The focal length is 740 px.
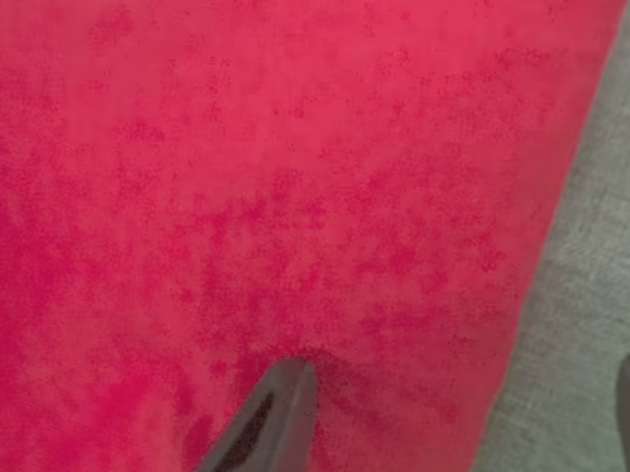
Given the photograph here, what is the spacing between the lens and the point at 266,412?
0.324ft

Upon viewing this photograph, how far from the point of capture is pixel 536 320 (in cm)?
12.5

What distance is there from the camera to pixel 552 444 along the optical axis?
12.1cm

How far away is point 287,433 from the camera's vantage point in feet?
0.309

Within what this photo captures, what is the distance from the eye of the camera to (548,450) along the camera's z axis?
121 millimetres

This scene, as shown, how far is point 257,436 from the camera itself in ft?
0.311

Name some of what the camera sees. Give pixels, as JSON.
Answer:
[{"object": "garment", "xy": [209, 87]}]
